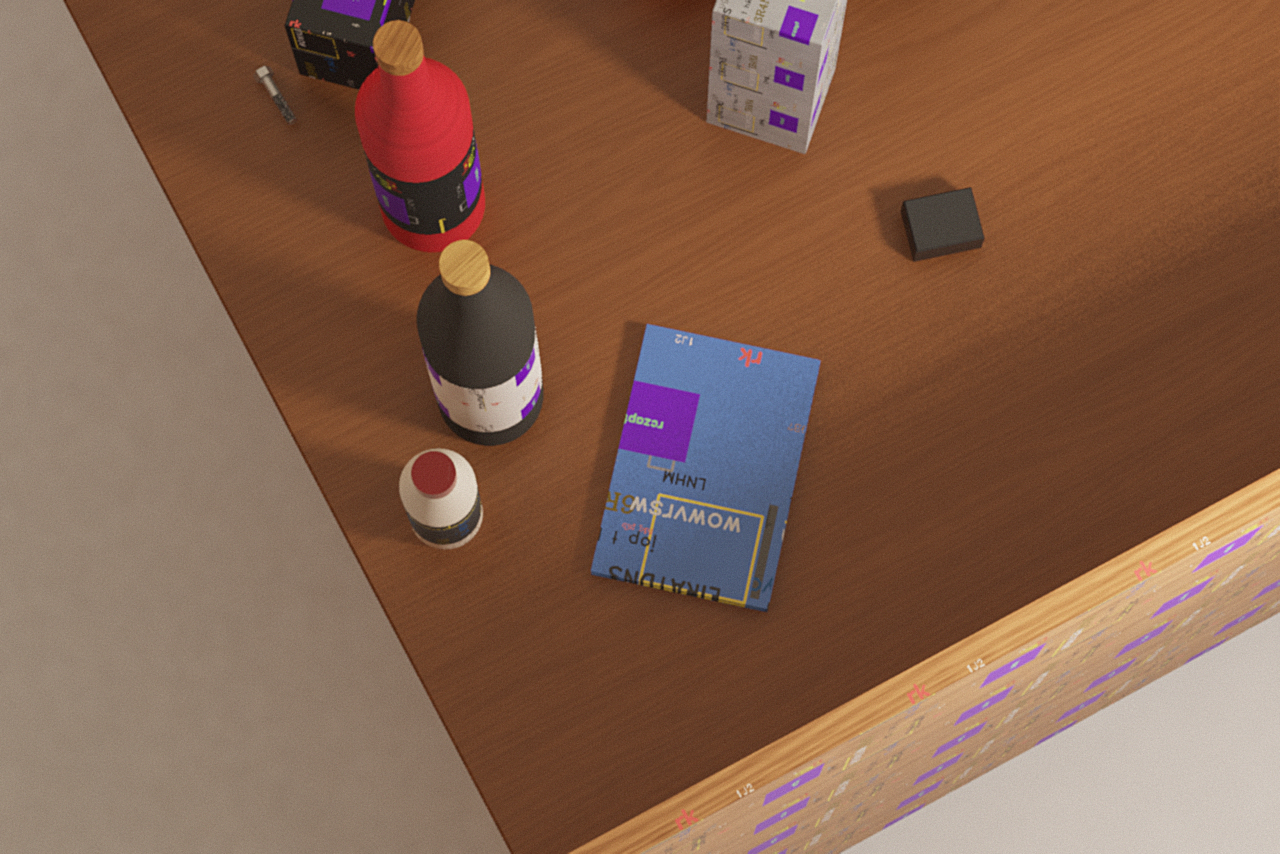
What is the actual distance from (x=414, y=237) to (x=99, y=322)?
0.76 m

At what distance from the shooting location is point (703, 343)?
2.02m

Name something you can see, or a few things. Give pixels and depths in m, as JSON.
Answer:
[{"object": "bottle", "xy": [480, 347], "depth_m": 1.811}, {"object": "bolt", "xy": [274, 92], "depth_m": 2.069}]

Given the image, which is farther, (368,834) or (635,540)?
(368,834)

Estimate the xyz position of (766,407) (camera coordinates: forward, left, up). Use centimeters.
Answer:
(200.6, -8.9, 1.4)

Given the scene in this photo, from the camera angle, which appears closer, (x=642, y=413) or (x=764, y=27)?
(x=764, y=27)

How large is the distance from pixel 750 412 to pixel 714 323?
0.07 m

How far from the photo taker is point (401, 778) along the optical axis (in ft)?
8.47

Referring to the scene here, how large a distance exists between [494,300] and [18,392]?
39.96 inches

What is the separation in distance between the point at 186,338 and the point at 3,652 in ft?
1.11

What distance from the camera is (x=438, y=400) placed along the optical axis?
1.96 metres

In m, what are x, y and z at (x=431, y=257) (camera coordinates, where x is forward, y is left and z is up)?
(2.048, 0.150, 0.122)

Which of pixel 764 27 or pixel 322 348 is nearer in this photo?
pixel 764 27

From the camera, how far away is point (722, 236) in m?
2.05

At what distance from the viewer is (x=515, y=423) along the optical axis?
77.71 inches

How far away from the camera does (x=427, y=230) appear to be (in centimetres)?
200.0

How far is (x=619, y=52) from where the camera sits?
208.8cm

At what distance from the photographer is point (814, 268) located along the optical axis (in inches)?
80.51
